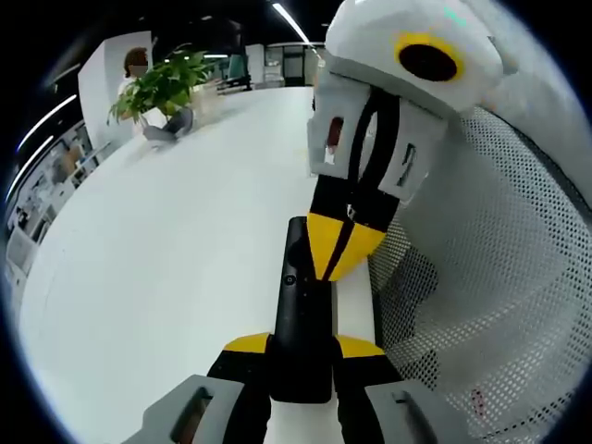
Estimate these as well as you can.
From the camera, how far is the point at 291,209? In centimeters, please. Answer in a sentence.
From the viewpoint of this photo, the point at 291,209 is 21.2 cm away.

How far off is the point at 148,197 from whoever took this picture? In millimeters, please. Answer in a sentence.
The point at 148,197 appears at a camera distance of 244 mm.

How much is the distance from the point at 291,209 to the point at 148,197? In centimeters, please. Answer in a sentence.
The actual distance between the point at 291,209 and the point at 148,197 is close to 25.4 cm.

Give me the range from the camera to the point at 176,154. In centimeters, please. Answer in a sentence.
Measured from the camera, the point at 176,154 is 35.3 cm away.

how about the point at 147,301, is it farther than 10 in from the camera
No.

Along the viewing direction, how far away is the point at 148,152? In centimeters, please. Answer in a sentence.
Seen from the camera, the point at 148,152 lies at a depth of 41.0 cm.

